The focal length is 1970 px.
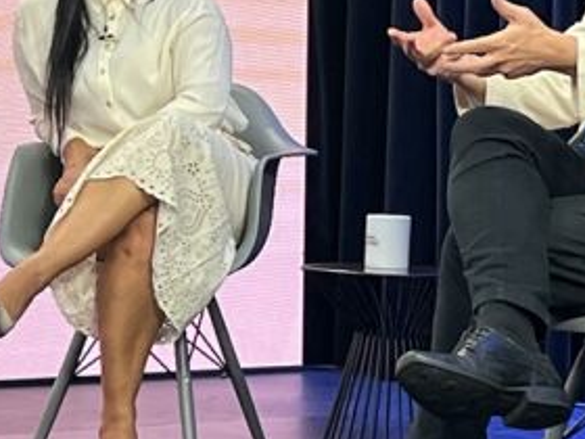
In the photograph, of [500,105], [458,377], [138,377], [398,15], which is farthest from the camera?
[398,15]

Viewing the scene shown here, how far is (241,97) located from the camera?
3.95 metres

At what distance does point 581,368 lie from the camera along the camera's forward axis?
3002 millimetres

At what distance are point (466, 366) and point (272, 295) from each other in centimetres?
317

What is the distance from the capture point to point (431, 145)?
5491mm

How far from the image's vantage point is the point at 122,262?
3.40 m

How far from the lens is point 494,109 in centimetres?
274

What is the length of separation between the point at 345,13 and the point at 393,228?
8.62 feet

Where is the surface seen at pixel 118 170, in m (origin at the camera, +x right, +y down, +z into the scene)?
(-0.30, -0.08, 3.36)

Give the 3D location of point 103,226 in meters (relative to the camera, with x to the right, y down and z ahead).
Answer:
(-0.32, 0.01, 3.32)

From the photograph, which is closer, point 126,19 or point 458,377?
point 458,377

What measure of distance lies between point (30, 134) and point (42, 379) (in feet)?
2.11

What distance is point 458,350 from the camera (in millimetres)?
2429

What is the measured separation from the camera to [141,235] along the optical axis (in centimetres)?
339

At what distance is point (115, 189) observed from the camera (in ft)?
11.0

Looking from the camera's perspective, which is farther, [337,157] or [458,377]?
[337,157]

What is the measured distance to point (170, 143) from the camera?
11.1 ft

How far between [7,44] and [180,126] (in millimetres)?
1708

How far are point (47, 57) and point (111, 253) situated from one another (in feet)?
1.56

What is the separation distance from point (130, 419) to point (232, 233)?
414mm

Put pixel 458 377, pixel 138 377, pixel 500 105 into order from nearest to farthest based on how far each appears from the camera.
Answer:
pixel 458 377 → pixel 500 105 → pixel 138 377

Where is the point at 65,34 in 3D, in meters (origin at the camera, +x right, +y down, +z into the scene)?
(-0.42, -0.34, 3.64)
